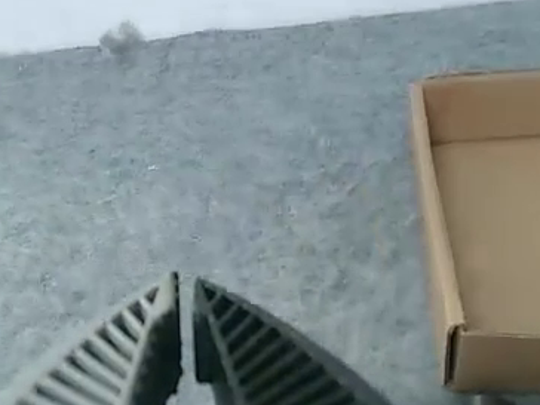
spatial distance the surface at column 181, row 104 to the surface at column 408, row 398:
24 centimeters
spatial distance the surface at column 94, row 292 to the surface at column 103, row 214:
5 centimeters
spatial distance the surface at column 98, row 205 to the surface at column 288, row 74:
15 centimeters
far object the surface at column 288, row 74 vs the surface at column 98, row 205:
The surface at column 288, row 74
closer to camera (the surface at column 494, row 350 vs the surface at column 94, row 292):
The surface at column 494, row 350
estimated depth of the surface at column 408, row 398:
27 centimeters
the surface at column 181, row 104 distance from lens:
43 centimeters
the surface at column 103, row 214 z distance from camera:
37 centimeters
